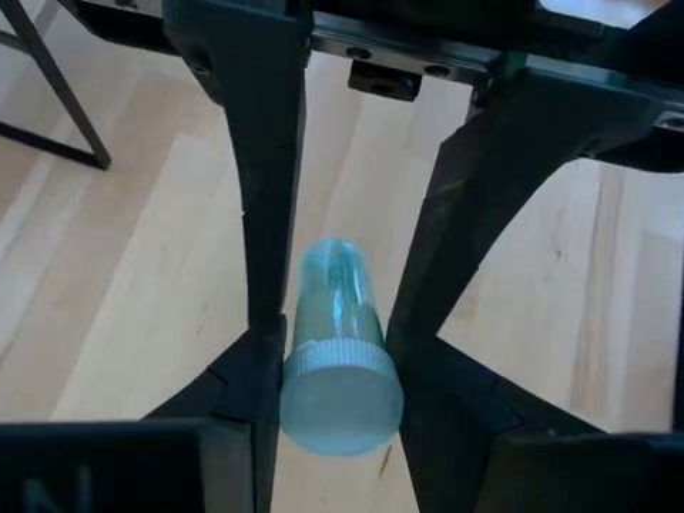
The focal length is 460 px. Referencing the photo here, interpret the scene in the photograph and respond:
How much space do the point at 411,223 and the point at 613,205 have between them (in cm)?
20.3

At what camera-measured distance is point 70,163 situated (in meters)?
0.349

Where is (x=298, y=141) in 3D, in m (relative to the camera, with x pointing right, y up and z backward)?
(-0.010, 0.027, -0.108)

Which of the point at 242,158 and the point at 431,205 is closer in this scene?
the point at 242,158

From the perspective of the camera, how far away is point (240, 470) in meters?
0.051

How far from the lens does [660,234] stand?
0.459 m

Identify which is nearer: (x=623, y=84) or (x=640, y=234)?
(x=623, y=84)

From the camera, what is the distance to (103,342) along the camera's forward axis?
1.055 feet

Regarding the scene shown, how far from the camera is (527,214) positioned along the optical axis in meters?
0.431

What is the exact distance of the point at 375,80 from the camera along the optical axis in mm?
126

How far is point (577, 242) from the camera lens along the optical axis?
17.13 inches

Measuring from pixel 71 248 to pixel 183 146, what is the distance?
0.396ft

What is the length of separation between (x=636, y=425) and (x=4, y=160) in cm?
55.4

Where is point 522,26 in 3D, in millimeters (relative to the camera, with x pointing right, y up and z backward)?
(38, 49, -102)

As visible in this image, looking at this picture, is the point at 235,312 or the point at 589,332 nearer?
the point at 235,312

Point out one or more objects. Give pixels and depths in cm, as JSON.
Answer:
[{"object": "pale green bottle", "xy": [337, 349], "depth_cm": 9.3}]

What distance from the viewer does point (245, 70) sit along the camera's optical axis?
0.096 metres

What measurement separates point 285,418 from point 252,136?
0.062 metres
